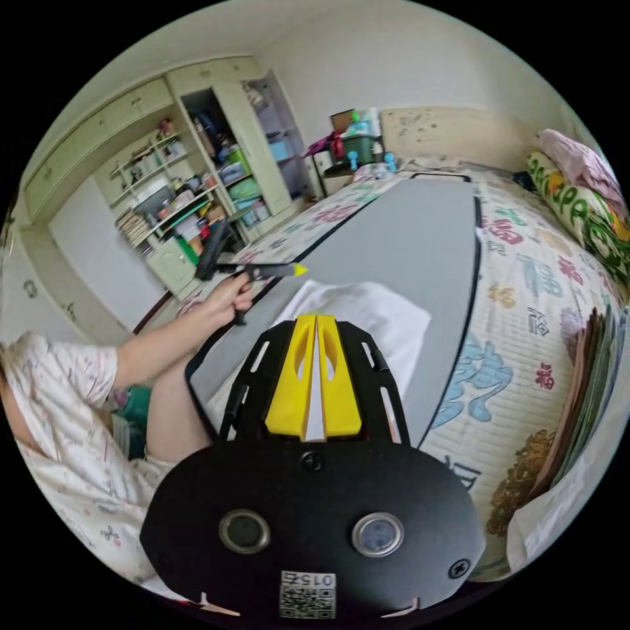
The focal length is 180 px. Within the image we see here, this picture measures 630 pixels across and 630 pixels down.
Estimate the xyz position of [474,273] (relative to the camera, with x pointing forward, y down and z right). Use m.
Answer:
(0.404, -0.138, 0.452)

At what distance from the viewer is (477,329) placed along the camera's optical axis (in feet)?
1.089

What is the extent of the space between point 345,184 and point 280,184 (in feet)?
5.029

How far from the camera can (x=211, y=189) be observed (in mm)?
2199

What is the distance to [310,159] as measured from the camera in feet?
7.117

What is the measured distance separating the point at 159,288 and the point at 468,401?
445.5 centimetres

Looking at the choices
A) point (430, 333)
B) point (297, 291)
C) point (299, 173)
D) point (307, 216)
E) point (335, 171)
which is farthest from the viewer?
point (299, 173)

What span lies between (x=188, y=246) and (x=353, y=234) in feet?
10.542

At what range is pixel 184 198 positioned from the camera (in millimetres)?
2022

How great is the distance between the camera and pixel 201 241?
9.317 ft

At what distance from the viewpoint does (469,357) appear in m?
0.307

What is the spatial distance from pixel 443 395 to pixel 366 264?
439mm

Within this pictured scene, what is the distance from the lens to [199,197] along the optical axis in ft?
7.038

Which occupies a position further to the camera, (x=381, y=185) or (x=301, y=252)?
(x=381, y=185)

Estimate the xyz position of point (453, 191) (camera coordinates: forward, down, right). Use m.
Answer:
(0.811, -0.838, 0.881)

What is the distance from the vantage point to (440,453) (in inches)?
8.44

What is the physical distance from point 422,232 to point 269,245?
807 mm

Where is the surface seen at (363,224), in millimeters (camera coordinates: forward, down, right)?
(783, -460, 223)

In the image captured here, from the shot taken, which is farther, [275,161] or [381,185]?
[275,161]

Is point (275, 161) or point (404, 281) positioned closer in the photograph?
point (404, 281)

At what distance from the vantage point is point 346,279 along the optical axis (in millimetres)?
554

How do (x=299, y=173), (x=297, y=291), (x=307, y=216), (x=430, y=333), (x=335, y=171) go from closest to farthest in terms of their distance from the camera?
(x=430, y=333) < (x=297, y=291) < (x=307, y=216) < (x=335, y=171) < (x=299, y=173)

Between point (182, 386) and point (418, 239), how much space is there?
0.963 meters
